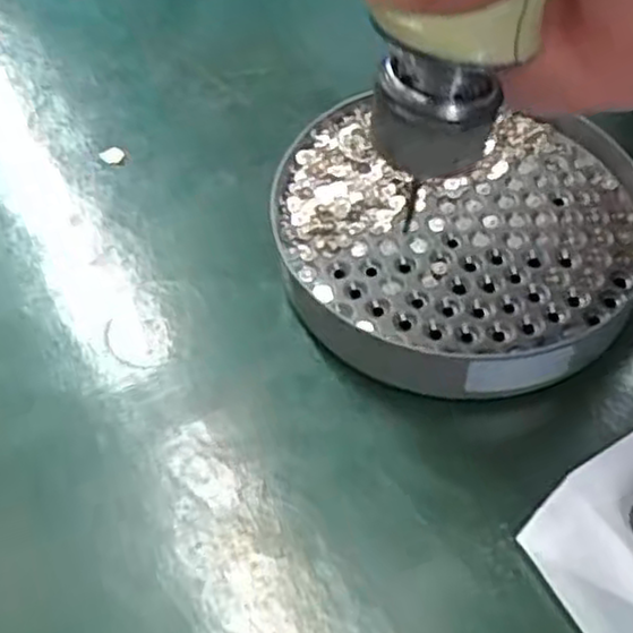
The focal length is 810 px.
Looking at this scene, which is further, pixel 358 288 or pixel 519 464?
pixel 358 288

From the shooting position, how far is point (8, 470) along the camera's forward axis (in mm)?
219

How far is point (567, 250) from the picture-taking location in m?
0.237

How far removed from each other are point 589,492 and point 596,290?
2.36 inches

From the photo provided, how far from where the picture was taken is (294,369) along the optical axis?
231 millimetres

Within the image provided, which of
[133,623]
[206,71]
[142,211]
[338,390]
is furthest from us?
[206,71]

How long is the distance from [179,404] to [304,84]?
142mm

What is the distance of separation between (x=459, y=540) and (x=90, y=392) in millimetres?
105

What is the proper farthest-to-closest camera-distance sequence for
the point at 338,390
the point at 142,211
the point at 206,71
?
the point at 206,71, the point at 142,211, the point at 338,390

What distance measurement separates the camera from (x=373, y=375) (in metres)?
0.228

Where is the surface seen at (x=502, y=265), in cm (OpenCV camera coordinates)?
(5.6, -1.5, 23.6)

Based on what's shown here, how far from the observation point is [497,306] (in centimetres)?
22.7

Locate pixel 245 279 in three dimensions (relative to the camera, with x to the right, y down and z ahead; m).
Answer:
(-0.020, -0.012, 0.252)

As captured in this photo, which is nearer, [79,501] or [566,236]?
[79,501]

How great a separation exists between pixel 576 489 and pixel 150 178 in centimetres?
17.2

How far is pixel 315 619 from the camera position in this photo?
0.631ft

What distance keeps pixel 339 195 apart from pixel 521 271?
6.1 centimetres

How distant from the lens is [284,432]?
0.720ft

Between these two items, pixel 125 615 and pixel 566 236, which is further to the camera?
pixel 566 236

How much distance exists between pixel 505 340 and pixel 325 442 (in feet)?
0.182

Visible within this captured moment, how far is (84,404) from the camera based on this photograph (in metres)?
0.230

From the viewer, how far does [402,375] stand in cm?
22.6

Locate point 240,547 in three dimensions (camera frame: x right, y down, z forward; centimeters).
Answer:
(-1.6, 5.4, 20.2)
